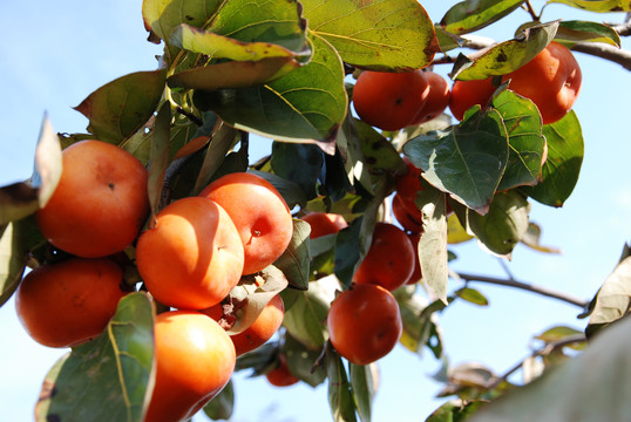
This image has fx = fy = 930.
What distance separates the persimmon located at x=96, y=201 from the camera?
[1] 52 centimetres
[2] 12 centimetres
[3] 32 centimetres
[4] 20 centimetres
1
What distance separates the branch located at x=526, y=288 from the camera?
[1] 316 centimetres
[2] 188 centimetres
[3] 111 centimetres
3
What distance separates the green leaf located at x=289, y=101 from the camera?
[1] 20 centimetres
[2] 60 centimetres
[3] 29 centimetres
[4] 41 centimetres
2
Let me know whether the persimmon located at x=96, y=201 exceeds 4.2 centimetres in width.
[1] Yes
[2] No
1
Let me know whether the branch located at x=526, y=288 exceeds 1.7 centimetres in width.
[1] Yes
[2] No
2
